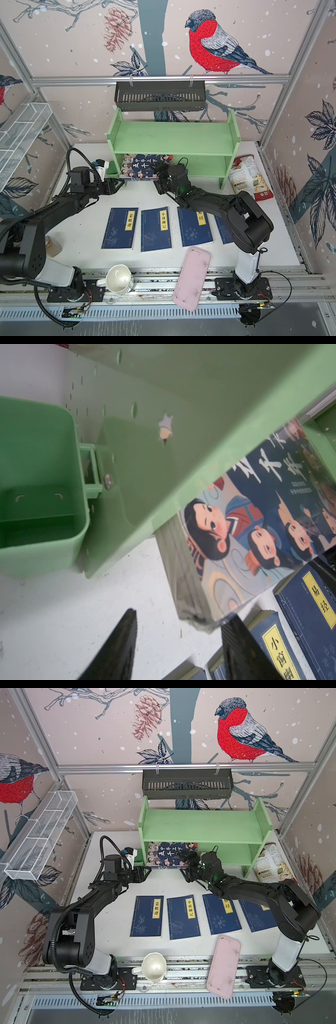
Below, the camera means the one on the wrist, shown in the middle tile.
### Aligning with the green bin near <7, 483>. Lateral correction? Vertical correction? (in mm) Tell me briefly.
151 mm left and 30 mm up, then it's aligned.

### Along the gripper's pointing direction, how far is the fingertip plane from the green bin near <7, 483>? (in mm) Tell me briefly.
Close to 100 mm.

